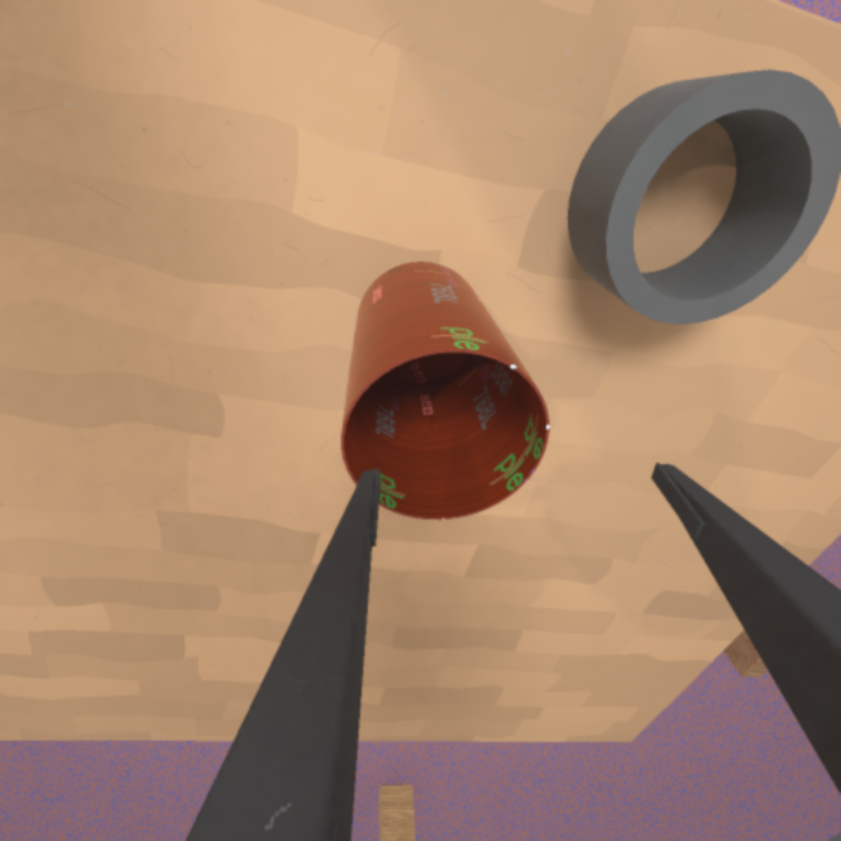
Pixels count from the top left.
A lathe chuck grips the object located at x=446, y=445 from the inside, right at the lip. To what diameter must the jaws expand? 74 millimeters
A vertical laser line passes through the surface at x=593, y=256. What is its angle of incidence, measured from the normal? 90 degrees
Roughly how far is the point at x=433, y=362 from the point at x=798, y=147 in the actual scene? 190 millimeters
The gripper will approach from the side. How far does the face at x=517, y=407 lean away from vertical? 1 degree
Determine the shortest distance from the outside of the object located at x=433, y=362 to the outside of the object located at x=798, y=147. 56 millimeters
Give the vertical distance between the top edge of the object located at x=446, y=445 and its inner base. 113 millimeters
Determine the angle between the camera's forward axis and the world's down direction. 34 degrees
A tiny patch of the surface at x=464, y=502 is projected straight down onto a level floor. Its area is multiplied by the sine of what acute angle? 0 degrees
